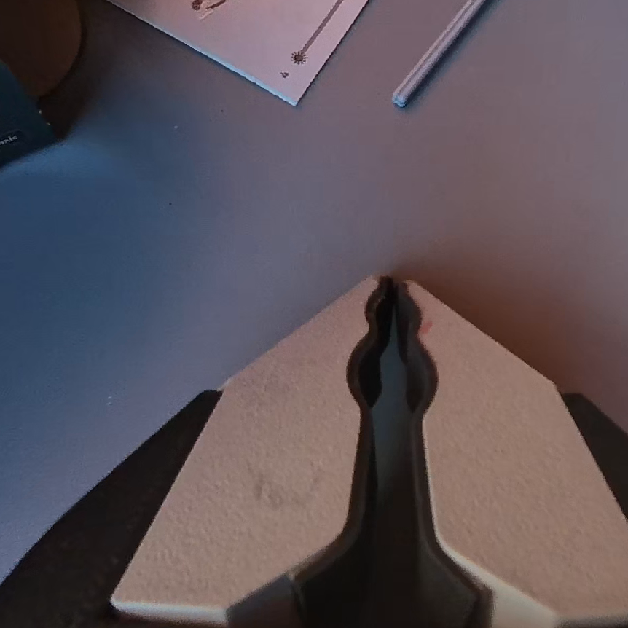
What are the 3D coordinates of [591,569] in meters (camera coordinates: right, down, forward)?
(0.033, 0.030, 0.063)

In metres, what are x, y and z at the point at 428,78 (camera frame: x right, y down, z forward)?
(0.036, -0.068, 0.173)

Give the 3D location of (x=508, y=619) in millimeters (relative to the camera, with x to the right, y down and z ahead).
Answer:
(23, 35, 62)

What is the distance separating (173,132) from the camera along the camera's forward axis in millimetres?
166

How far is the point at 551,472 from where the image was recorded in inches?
2.99

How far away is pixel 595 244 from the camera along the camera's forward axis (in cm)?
15.9

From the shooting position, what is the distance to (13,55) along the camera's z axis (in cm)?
16.8

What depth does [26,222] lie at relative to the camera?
0.519ft

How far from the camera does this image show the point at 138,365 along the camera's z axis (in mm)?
148

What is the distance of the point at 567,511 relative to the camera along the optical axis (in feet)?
0.23

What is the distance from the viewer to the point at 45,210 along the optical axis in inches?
6.28

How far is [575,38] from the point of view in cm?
17.8
